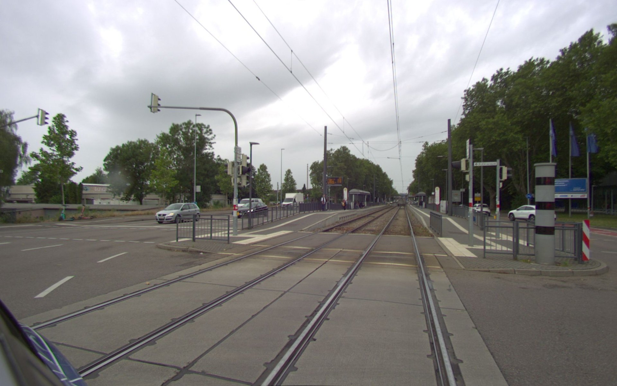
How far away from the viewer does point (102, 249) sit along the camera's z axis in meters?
10.5

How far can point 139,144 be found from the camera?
64.7 m

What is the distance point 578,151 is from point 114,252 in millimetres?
46950

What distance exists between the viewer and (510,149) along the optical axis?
127 ft

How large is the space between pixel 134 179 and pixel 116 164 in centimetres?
390

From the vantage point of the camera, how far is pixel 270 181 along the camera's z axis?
62.3 metres

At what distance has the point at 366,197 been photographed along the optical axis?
6525 centimetres

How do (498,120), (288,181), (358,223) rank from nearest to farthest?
(358,223) < (498,120) < (288,181)

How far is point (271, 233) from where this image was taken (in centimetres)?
1502

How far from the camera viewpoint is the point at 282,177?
6797 cm

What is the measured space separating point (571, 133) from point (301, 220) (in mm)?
36100

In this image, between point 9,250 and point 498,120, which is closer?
point 9,250

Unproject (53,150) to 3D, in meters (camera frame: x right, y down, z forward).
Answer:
(-20.17, -3.23, 25.90)

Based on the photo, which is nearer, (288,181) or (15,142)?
(15,142)

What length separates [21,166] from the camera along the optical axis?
43.4 meters

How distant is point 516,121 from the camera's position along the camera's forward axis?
1591 inches

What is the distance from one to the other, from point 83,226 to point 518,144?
44.0 meters

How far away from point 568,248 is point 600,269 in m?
0.96

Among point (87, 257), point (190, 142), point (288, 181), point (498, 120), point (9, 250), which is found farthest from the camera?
point (288, 181)

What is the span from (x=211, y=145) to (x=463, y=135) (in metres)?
43.7

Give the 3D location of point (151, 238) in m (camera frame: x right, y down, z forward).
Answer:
(-6.53, 1.93, 13.74)

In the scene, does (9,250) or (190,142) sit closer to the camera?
(9,250)

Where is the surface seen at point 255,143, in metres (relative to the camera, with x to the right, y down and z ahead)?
(-2.61, -2.55, 17.34)
